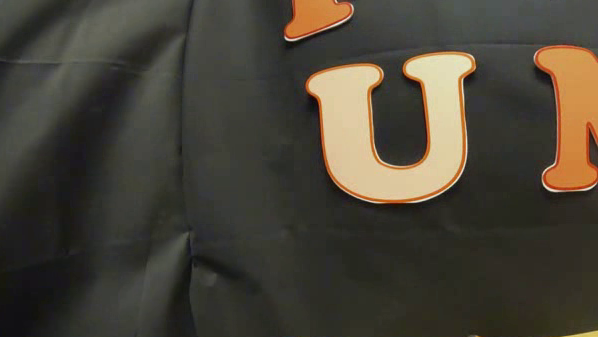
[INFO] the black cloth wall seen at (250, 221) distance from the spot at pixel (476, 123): 48.0 centimetres.
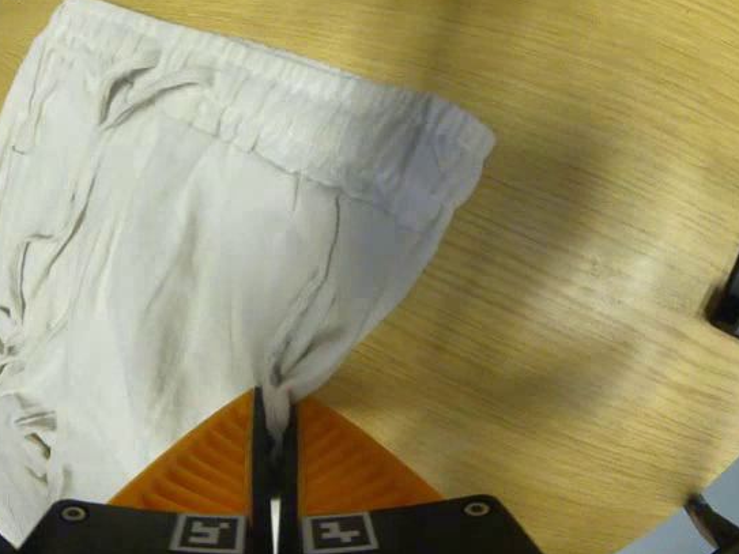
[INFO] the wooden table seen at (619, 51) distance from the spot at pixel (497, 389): 13.7 centimetres.
